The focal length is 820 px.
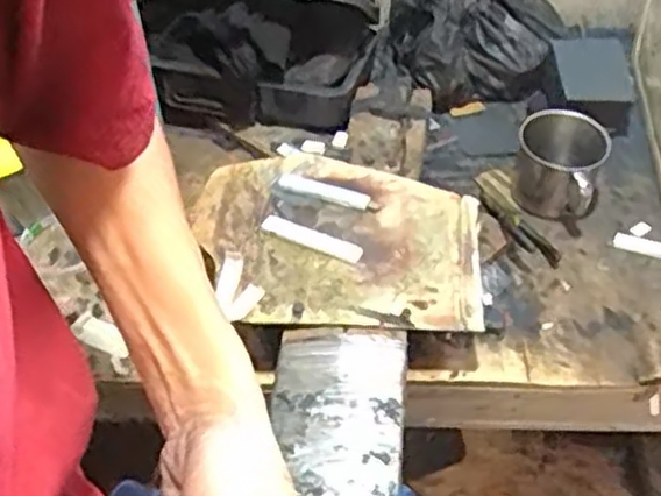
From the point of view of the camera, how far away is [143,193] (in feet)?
1.46

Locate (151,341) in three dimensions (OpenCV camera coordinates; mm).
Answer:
(-94, 49, 435)

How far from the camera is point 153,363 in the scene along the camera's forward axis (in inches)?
17.18

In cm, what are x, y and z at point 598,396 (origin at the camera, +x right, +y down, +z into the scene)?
(22.0, 12.2, 66.3)

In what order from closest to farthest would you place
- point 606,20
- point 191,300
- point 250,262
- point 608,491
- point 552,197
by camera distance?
point 191,300, point 250,262, point 552,197, point 606,20, point 608,491

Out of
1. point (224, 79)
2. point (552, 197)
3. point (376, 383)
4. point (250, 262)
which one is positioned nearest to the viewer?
point (376, 383)

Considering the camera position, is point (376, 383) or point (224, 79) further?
point (224, 79)

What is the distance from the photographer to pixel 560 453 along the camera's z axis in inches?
56.65

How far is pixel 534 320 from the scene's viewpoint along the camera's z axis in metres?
0.69

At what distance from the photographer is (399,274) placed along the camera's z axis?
665mm

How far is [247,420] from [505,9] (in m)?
0.63

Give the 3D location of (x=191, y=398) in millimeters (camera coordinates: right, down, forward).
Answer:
(-71, 77, 420)

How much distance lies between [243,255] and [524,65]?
0.39 meters

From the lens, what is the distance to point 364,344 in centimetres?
62.1

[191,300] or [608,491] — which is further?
[608,491]

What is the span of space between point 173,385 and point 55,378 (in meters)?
0.06

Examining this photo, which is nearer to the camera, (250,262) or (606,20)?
(250,262)

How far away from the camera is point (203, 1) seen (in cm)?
83.0

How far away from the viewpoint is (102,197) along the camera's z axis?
446 millimetres

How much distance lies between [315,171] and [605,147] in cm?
26.9

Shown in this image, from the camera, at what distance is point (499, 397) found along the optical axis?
683mm

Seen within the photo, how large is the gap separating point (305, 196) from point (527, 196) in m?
0.23

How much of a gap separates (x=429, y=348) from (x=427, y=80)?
0.33m
